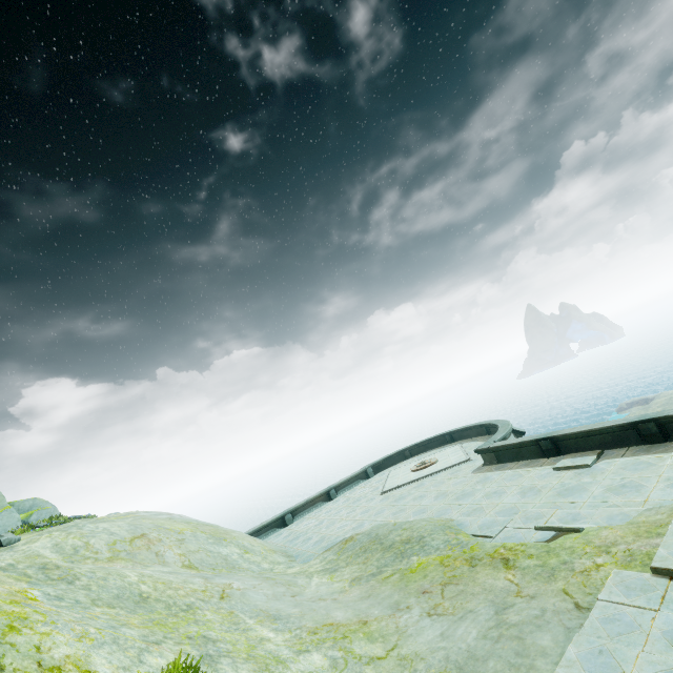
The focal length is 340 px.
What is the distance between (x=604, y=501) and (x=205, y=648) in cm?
1043

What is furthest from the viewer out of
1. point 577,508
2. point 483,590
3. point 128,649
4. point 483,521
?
point 483,521

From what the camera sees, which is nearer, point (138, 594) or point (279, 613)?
point (138, 594)

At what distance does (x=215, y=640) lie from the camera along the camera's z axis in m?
6.20

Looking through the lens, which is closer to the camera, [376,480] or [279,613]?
[279,613]

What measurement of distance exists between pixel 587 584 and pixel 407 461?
22.1 meters

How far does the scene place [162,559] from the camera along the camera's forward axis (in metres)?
12.1

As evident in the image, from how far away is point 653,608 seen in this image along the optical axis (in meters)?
4.77

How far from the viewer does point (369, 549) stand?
11633mm

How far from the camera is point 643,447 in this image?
11.7 m

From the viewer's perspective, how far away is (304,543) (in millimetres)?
17266

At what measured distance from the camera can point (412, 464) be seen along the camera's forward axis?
24.6 metres

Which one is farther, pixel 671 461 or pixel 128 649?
pixel 671 461

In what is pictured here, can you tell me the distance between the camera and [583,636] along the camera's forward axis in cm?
477

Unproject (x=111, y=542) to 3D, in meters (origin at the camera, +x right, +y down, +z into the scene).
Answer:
(-7.99, 7.31, 11.97)

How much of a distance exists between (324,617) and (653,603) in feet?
20.0

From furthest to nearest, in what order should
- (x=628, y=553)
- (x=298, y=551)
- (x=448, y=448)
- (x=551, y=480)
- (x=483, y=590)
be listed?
(x=448, y=448) → (x=298, y=551) → (x=551, y=480) → (x=483, y=590) → (x=628, y=553)

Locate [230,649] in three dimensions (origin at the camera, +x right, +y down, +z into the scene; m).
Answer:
(-1.89, 5.61, 6.03)

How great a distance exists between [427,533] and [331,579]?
3298mm

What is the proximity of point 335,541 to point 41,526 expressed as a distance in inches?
514

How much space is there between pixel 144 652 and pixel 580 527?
8802 millimetres

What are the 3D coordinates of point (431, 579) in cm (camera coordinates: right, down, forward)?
(228, 583, 806)

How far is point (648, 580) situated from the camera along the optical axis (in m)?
5.25
